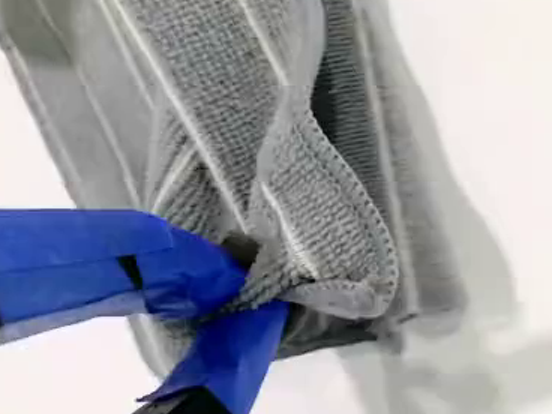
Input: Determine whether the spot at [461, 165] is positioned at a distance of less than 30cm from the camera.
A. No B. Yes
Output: B
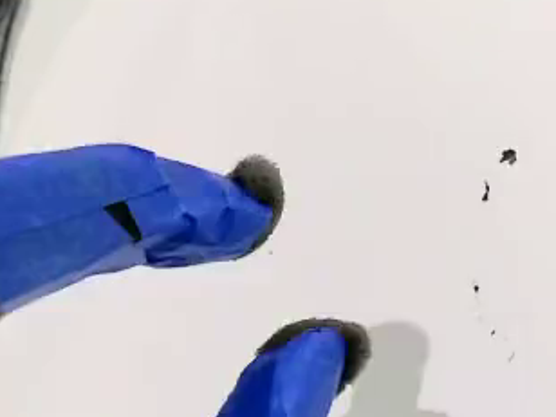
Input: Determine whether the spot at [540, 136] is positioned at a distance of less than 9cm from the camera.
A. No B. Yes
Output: A
